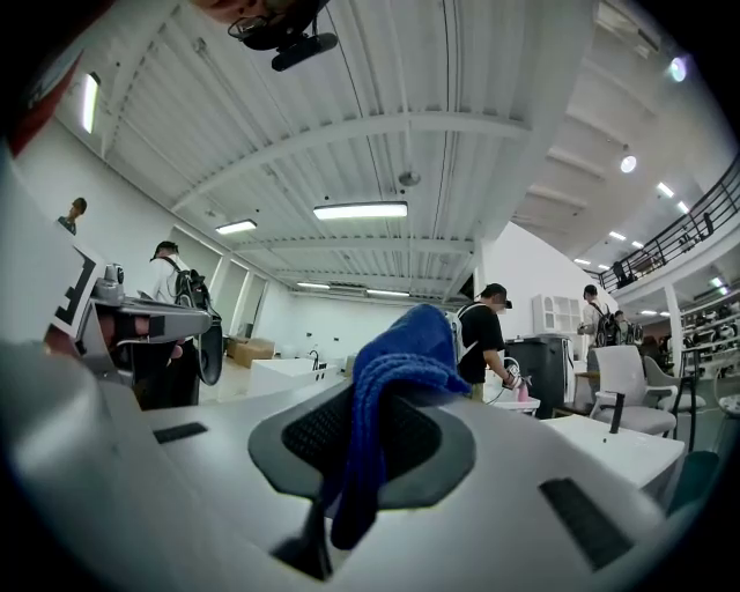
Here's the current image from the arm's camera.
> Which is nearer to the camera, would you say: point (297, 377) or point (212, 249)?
Point (297, 377)
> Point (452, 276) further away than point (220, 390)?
Yes
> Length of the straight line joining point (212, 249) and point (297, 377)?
13.9 ft
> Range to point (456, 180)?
5.5 ft
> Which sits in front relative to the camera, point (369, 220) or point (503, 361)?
Point (503, 361)
